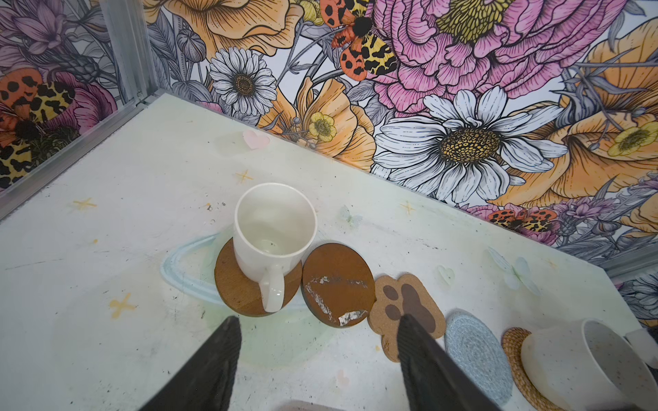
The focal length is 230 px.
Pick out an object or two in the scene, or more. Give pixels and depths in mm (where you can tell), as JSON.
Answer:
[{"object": "tan woven round coaster", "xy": [513, 352], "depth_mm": 355}, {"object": "plain white ceramic mug", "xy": [273, 234]}]

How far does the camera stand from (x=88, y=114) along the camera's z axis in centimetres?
38.4

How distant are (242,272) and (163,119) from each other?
30.2cm

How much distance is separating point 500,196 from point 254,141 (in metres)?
0.55

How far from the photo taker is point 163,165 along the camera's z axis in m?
0.35

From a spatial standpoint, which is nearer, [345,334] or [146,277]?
[146,277]

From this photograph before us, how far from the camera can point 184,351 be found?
0.24 m

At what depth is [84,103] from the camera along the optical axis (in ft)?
1.22

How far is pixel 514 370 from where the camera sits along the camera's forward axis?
34.1 cm

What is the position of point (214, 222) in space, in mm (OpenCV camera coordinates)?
(-150, 32, 327)

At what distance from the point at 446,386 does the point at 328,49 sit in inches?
16.52

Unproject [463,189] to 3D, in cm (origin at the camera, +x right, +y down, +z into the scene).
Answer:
(32.7, -1.9, 52.8)

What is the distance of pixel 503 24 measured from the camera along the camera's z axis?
323 mm

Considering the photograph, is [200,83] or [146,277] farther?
[200,83]

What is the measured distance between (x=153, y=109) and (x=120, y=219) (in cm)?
21.5

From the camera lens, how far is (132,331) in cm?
23.1

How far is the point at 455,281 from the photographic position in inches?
16.15

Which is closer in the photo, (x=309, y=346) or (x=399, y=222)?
(x=309, y=346)
